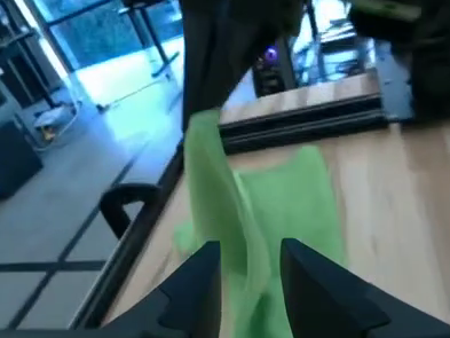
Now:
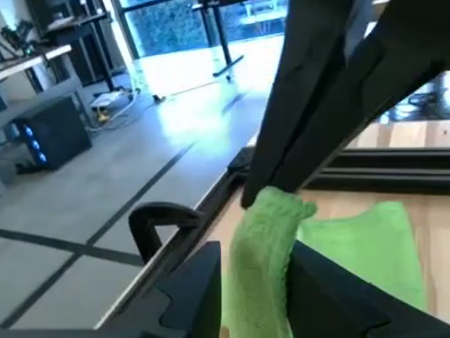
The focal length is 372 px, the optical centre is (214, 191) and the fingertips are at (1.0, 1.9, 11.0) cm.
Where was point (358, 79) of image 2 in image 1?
[224, 49]
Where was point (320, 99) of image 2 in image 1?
[209, 63]
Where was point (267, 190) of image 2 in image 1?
[196, 116]
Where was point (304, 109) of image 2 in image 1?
[201, 70]
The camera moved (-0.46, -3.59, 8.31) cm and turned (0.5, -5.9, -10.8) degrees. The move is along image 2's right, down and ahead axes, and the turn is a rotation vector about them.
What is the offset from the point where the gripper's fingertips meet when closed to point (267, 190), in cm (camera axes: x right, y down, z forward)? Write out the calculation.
Same point in image 1: (196, 116)
Lens distortion: small
Corrected for the turn = (196, 116) rotated by (-0.5, 5.9, 10.8) degrees = (248, 121)
Shift in y = 121 − 190 = -69 px
Pixels from centre = 121 − 191 = -70 px
Depth = (focal length × move down − pixels from centre × move ahead) ÷ shift = (372 × (-3.59) − (-70) × 8.31) ÷ (-69) = (-1335.48 − (-581.7)) ÷ (-69) = -753.78 ÷ (-69) = 10.9 cm
Right of the camera = (x − centre x) × depth ÷ focal length = (267 − 214) × 10.9 ÷ 372 = 1.6 cm
Down from the camera = (y − centre y) × depth ÷ focal length = (190 − 191) × 10.9 ÷ 372 = 0.0 cm
Offset = (right, down, depth) − fingertips = (1.6, 0.0, 10.9) − (1.0, 1.9, 11.0) = (0.6, -1.9, -0.1) cm
Between the fingers? maybe
